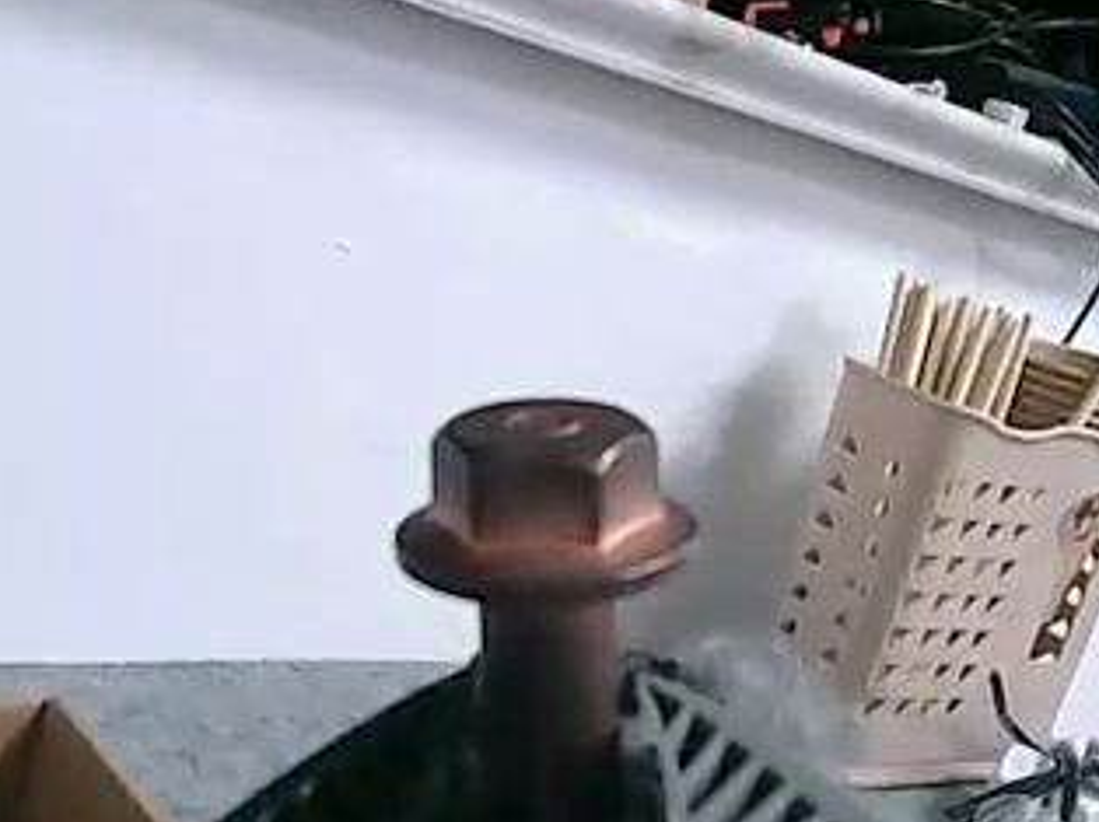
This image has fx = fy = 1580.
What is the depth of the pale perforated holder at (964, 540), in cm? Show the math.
Real span ≈ 15.5 cm
Edge pixels: (902, 785), (999, 423)
Apparent span = √((999 − 902)² + (785 − 423)²) = 375 px
Depth = focal length × real span / apparent span = 1580 × 15.5 / 375 = 65.3 cm
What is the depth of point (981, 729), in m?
0.662
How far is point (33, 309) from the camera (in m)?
0.475
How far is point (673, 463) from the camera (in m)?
0.657
